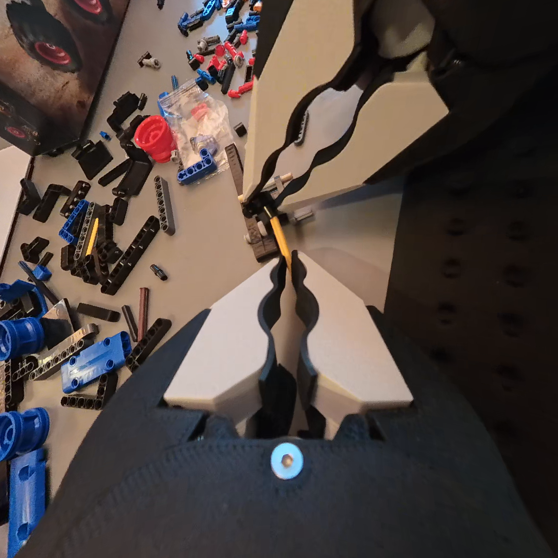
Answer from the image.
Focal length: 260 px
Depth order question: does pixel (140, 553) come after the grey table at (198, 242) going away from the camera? no
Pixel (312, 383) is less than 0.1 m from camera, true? yes
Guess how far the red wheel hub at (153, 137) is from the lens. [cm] 22 cm.
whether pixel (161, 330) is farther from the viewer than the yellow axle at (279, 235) yes
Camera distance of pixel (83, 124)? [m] Estimated at 0.29 m.
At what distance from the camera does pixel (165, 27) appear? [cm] 29 cm.
